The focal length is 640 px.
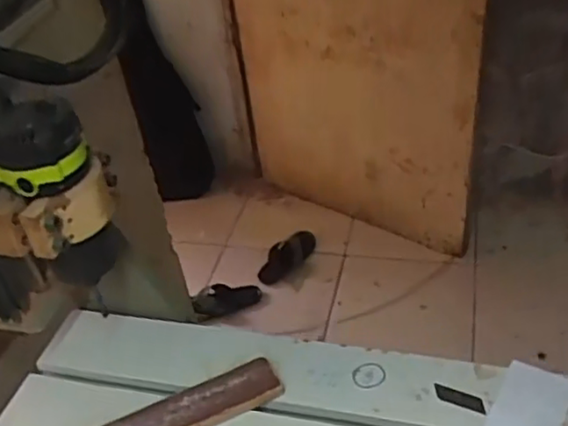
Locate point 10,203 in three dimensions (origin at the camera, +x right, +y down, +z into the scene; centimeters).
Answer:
(-23.3, -0.8, 55.1)

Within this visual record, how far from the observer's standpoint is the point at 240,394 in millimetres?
661

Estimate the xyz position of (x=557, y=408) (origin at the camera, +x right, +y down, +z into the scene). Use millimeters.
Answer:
(271, 194, 632)

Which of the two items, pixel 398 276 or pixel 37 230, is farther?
pixel 398 276

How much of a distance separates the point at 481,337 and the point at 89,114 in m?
1.14

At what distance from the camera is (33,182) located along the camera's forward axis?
539mm

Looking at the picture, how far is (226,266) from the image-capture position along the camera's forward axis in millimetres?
2070

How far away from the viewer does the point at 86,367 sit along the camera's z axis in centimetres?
73.3

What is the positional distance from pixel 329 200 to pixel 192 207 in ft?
1.57

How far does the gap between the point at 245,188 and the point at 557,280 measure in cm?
104.9

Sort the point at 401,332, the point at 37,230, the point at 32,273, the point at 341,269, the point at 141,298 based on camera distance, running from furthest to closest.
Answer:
1. the point at 341,269
2. the point at 401,332
3. the point at 141,298
4. the point at 32,273
5. the point at 37,230

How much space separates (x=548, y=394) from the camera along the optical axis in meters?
0.65

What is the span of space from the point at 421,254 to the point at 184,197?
2.800 ft

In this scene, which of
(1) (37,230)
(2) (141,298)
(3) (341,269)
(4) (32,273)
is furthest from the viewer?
(3) (341,269)

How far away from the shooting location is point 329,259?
1953 millimetres

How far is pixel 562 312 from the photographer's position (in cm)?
173.9

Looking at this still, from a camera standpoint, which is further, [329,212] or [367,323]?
[329,212]

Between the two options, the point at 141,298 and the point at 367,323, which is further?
the point at 367,323

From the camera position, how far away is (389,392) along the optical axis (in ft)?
2.19

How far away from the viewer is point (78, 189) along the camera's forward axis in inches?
22.22

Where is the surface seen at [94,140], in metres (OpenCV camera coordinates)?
(-0.377, -0.144, 1.289)

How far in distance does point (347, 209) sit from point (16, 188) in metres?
1.56

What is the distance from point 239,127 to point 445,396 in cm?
174.6
